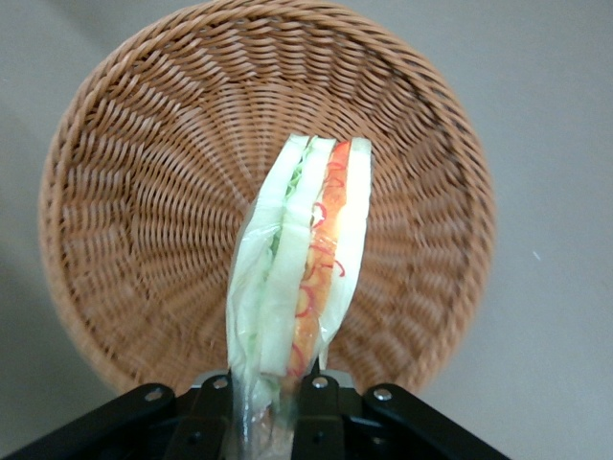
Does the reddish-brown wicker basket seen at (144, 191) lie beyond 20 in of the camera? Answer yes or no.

No

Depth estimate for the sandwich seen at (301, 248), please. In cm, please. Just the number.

14.5

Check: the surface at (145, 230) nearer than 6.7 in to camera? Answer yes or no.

No

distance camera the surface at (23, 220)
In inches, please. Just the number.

11.5

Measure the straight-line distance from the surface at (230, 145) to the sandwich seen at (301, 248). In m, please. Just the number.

0.155

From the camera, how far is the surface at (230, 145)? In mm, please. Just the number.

272

